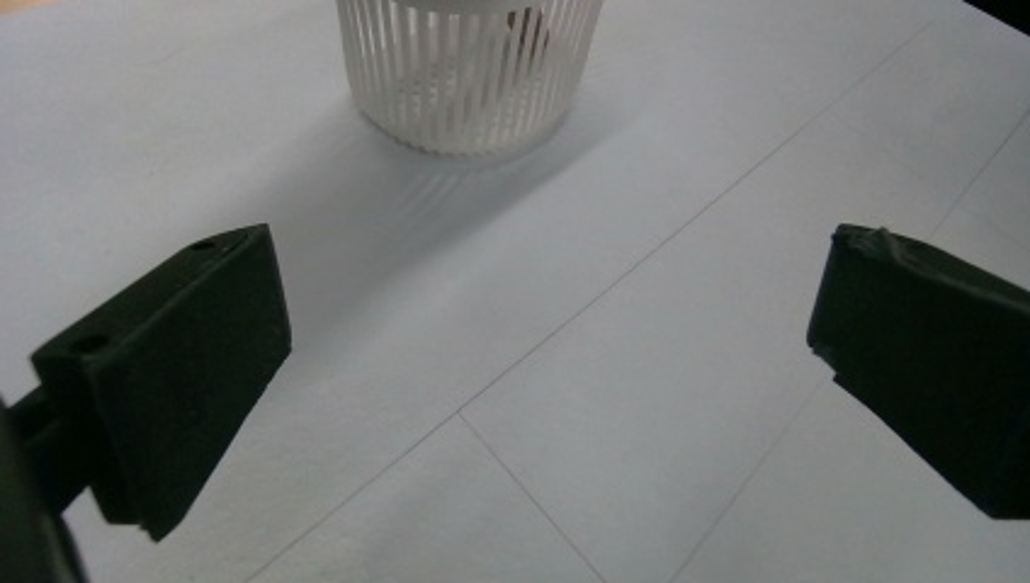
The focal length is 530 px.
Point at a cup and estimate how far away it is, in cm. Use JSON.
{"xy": [470, 64], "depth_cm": 21.4}
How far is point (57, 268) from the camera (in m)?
0.199
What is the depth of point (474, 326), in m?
0.216
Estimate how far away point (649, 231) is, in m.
0.257
